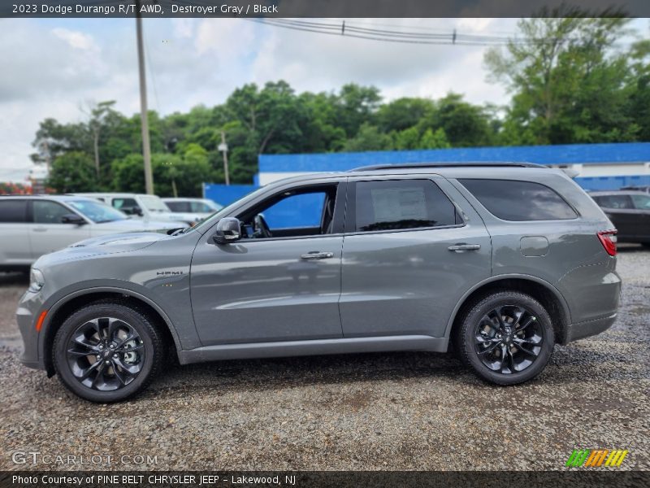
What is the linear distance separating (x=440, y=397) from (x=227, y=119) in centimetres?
6373

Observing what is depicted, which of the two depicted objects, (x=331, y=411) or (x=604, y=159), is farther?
(x=604, y=159)

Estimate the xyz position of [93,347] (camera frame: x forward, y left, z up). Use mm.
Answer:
(3105, 1864, -833)

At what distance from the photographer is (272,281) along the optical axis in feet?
10.2

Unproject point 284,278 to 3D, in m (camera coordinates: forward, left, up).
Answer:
(3.12, 0.32, -0.28)

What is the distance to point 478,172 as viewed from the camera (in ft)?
11.3

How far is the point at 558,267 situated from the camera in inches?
126

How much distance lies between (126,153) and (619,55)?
55764 mm

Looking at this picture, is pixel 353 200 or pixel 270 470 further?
pixel 353 200

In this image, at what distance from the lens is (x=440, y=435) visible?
264 centimetres

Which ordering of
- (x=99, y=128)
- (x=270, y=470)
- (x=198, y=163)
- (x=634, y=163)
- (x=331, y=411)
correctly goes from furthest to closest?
(x=99, y=128), (x=198, y=163), (x=634, y=163), (x=331, y=411), (x=270, y=470)

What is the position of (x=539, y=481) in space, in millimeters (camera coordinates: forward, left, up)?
(2209, -1229, -1359)

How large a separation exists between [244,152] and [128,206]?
151ft

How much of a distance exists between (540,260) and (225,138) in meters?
58.3

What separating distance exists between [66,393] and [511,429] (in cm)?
363

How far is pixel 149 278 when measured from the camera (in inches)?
121

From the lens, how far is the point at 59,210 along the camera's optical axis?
7.42m

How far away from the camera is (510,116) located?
41.7 meters

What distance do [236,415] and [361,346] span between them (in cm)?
110

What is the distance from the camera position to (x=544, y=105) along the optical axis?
3694 cm

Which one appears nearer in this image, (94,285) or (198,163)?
(94,285)

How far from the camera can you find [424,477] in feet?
7.43

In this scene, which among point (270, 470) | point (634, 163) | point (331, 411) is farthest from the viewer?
point (634, 163)
